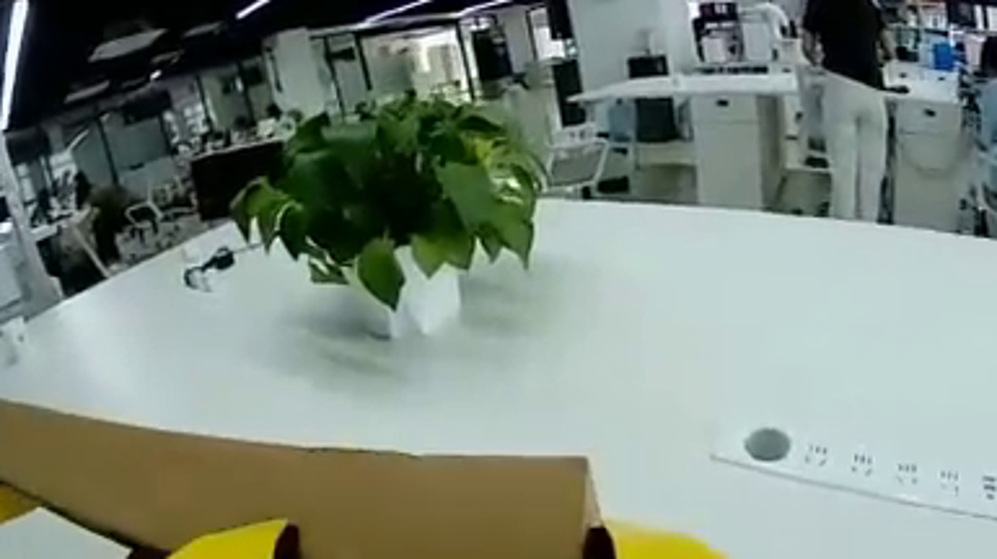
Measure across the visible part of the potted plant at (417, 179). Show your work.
True size ≈ 26.0 cm
Edges: (342, 283), (470, 107)
Apparent size = √((470 - 342)² + (283 - 107)²) = 218 px
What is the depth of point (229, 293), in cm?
102.9
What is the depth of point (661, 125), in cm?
425.4
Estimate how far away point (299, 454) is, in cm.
13.7
